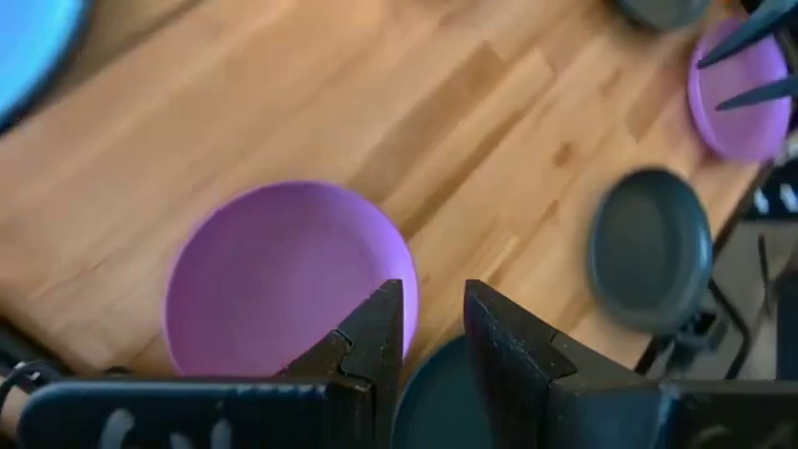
Which side of the frame must the purple plate at (289,256) be shifted toward so it is in line with the gripper? -> Right
Given the fingertips' 0.7m straight-line range, does the light blue plate at (40,23) lie out of range? -> No
To put the purple plate at (289,256) at the light blue plate at (40,23), which way in the frame must it move? Answer with up or down. -> Up
